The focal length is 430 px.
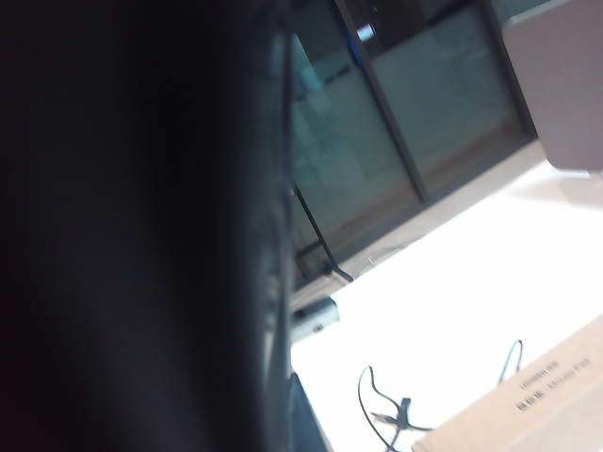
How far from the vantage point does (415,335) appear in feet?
2.284

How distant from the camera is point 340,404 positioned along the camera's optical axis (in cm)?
63.6

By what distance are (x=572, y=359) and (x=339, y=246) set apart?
10.014ft

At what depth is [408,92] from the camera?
3.322 meters

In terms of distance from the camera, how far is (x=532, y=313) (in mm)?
611

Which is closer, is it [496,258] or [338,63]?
[496,258]

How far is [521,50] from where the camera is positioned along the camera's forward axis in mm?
814

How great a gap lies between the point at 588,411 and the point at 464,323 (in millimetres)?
274

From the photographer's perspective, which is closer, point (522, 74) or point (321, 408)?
point (321, 408)

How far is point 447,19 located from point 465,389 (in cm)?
333.9

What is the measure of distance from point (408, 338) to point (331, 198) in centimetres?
271.2

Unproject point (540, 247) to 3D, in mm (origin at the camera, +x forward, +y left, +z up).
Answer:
(746, -404, -39)

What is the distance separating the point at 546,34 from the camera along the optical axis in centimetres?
74.4

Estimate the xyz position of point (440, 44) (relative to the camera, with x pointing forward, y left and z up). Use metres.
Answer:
(3.285, -1.019, 1.373)

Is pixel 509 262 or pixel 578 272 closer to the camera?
pixel 578 272

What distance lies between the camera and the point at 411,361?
645 millimetres

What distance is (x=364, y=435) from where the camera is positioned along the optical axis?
1.838 feet
